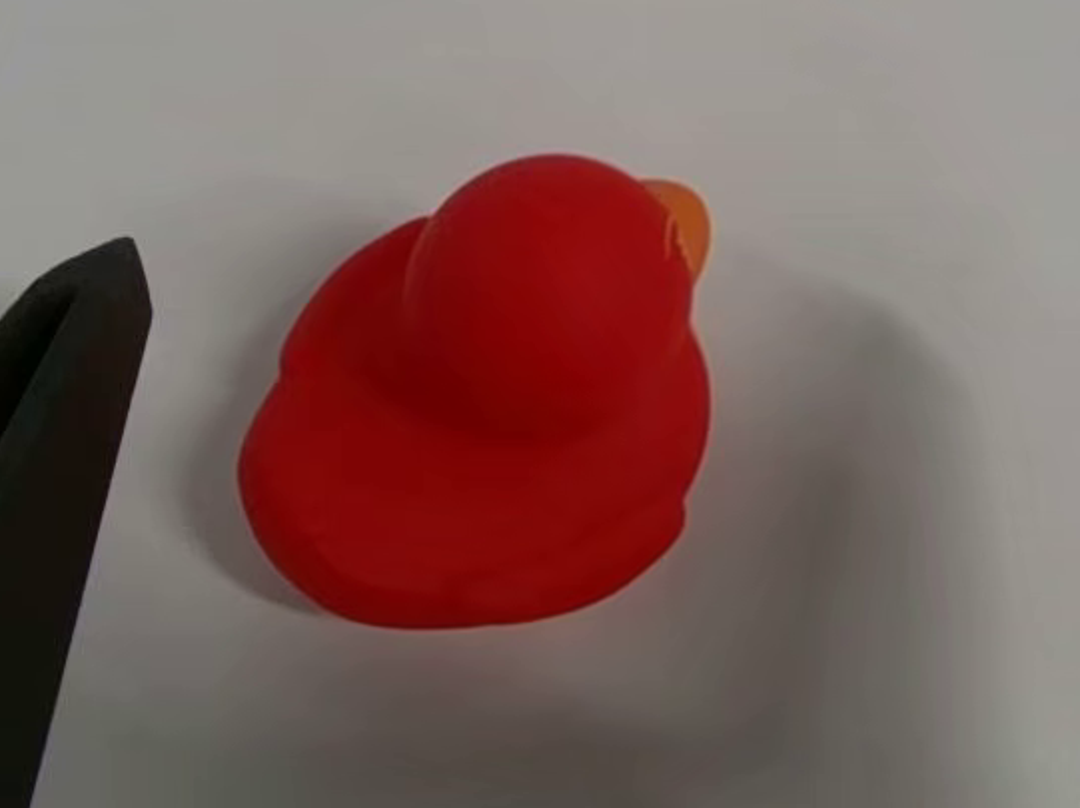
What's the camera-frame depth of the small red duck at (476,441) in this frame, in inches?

5.0

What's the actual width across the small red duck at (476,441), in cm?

4.5

